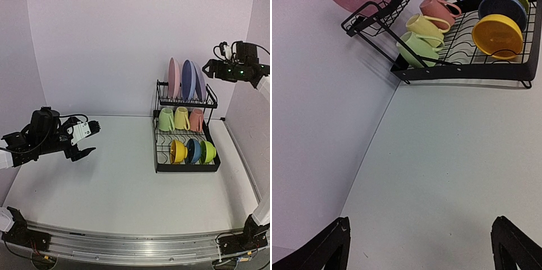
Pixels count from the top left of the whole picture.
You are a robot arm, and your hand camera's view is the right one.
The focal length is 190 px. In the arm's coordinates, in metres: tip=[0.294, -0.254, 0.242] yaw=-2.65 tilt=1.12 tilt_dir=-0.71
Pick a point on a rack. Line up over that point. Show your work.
Rack: at (471, 72)
Where the gripper would land: (512, 229)
Offset right in the picture: about -0.008 m
Offset up in the picture: about 0.297 m
Picture right, in the arm's axes = (cos(yaw), sin(yaw)) = (cos(-2.65), sin(-2.65)) = (-0.882, -0.472)
Picture up, in the arm's axes = (-sin(yaw), cos(yaw)) = (0.472, -0.882)
Move = offset right * picture right + offset up * picture up = -0.008 * (-0.882, -0.472) + 0.297 * (0.472, -0.882) = (0.147, -0.258) m
Target = tip + move = (0.294, -0.254) + (0.147, -0.258) = (0.441, -0.512) m
Length of the move = sqrt(0.147^2 + (-0.258)^2) = 0.297 m
Lined up to begin with (within 0.02 m)? 0.297 >= 0.02, so no
